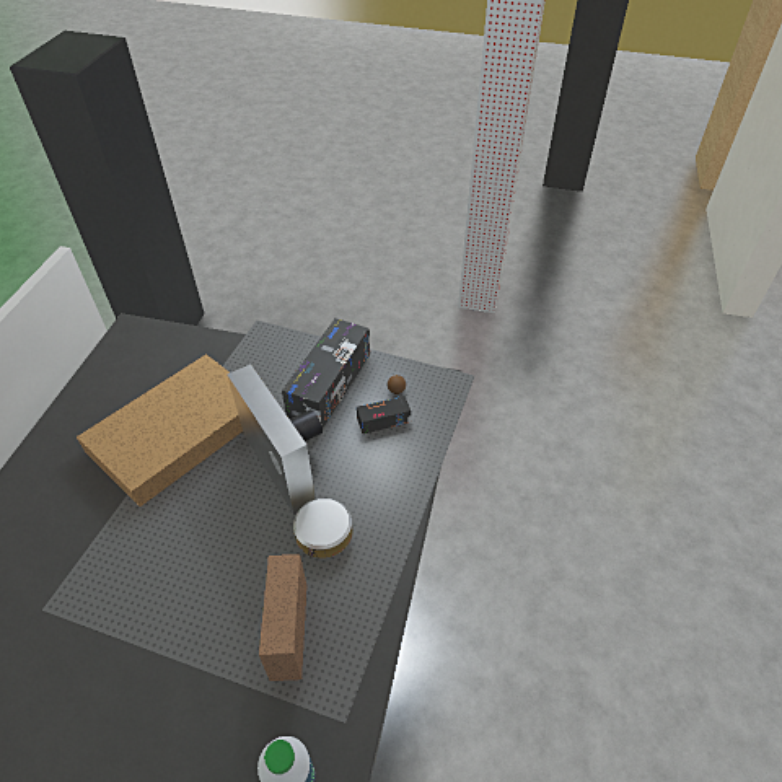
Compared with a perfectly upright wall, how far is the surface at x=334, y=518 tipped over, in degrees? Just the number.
90
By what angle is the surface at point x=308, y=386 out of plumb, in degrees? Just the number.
90
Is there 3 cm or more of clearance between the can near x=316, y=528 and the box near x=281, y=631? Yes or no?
Yes.
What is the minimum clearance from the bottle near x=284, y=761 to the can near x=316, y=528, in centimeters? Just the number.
25
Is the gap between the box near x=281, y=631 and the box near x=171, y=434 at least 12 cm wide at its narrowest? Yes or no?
Yes.
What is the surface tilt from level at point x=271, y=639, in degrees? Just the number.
0
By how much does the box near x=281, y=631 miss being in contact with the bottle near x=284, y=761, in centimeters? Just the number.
9
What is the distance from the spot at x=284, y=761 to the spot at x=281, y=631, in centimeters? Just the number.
15
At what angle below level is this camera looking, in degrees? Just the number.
48
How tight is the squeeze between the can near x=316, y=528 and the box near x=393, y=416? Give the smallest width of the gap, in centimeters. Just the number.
15
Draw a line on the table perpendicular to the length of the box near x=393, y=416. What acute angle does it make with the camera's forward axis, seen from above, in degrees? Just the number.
17
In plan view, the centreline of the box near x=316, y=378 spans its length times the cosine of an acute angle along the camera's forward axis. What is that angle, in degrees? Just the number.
24
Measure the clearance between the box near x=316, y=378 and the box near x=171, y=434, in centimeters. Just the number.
4
